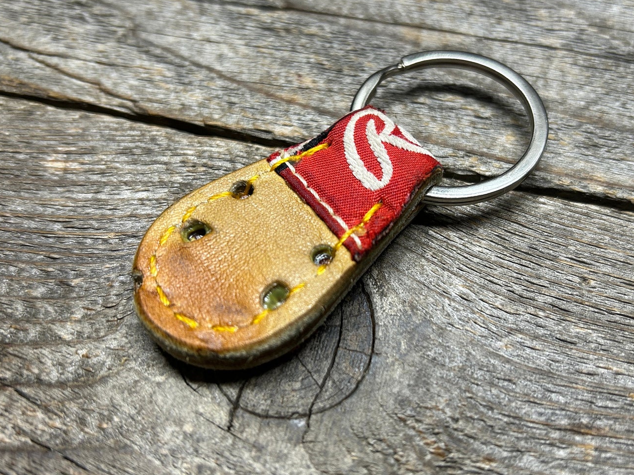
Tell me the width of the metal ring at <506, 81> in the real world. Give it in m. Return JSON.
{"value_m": 0.031}
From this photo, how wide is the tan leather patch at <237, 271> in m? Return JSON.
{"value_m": 0.032}
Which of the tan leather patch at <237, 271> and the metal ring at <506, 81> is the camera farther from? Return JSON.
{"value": "metal ring"}
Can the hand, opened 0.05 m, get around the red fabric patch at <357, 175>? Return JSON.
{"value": true}
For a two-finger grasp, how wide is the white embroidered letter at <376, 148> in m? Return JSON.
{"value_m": 0.013}
